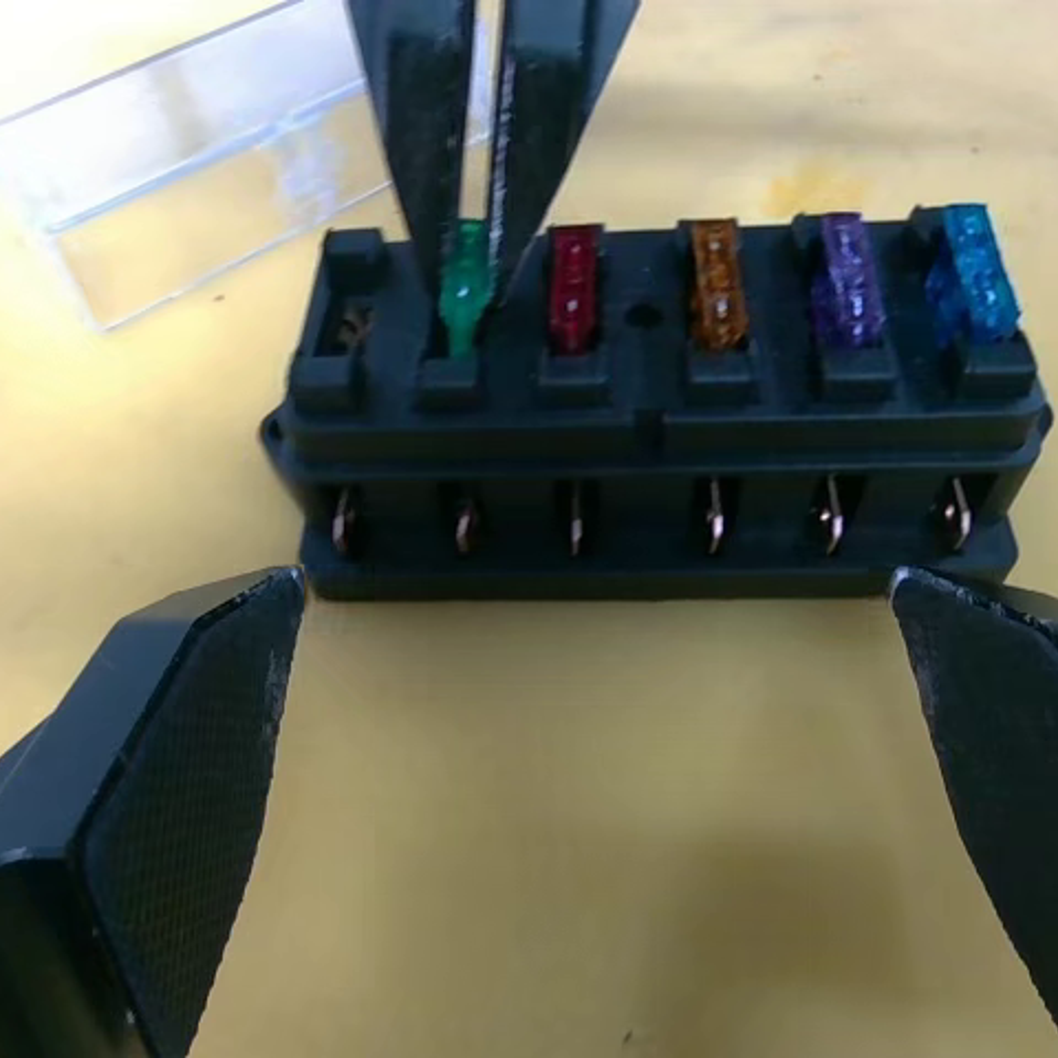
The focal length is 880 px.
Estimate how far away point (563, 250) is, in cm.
11.6
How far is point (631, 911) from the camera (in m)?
0.100
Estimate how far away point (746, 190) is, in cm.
17.4
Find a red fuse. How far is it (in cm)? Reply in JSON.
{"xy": [571, 243], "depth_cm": 11.7}
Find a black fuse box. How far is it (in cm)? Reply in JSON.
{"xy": [651, 463], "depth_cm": 11.2}
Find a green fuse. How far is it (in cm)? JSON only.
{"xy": [463, 298], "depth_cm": 11.1}
